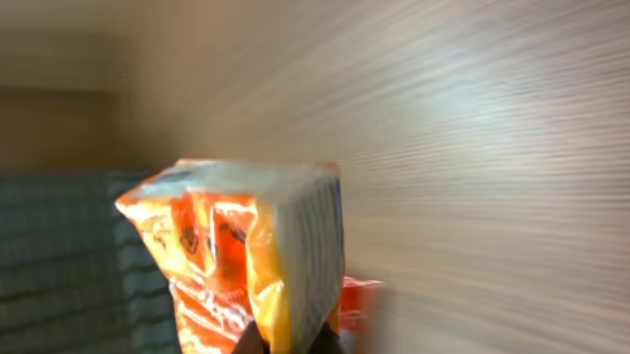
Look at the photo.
Operator: How much depth separates pixel (x=475, y=280) from pixel (x=380, y=167)?
Robot: The front-to-back separation from pixel (x=475, y=280) back to pixel (x=380, y=167) is 3.9 cm.
Operator: please estimate depth for pixel (x=423, y=153)
Robot: The distance from the camera to pixel (x=423, y=153) is 19.9 cm.
Operator: Say which is more distant from the camera: pixel (x=616, y=101) or pixel (x=55, y=87).
Robot: Seen from the camera, of pixel (x=616, y=101) and pixel (x=55, y=87) the further one is pixel (x=55, y=87).
Operator: Which one is deeper in the image, pixel (x=587, y=60) or pixel (x=138, y=252)?
Robot: Checking pixel (x=138, y=252) against pixel (x=587, y=60), the farther from the camera turns out to be pixel (x=138, y=252).
Operator: What's the as-the-crow-flies distance from pixel (x=423, y=153) to pixel (x=587, y=60)?
Robot: The vector from pixel (x=423, y=153) to pixel (x=587, y=60) has a length of 7.4 cm.
